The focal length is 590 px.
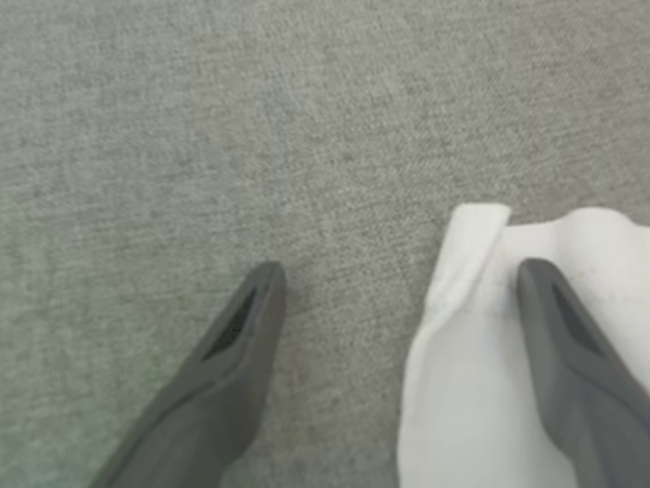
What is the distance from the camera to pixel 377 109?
13.0 centimetres

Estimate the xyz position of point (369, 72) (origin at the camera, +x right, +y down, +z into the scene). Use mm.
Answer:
(10, -39, 134)

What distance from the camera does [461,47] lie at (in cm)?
13.8

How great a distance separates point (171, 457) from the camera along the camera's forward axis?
73 millimetres

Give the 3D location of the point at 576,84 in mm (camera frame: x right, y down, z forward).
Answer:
(58, -37, 131)

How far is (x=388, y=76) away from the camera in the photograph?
134 mm

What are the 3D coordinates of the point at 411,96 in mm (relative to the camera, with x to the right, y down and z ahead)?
(20, -33, 132)

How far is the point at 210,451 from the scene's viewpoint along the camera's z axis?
3.09 inches

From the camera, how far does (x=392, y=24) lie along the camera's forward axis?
0.140 meters

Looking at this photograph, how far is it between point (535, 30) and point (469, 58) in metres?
0.019

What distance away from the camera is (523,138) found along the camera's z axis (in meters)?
0.126

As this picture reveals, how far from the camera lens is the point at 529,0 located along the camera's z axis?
0.143 metres

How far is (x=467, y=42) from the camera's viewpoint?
0.454 ft
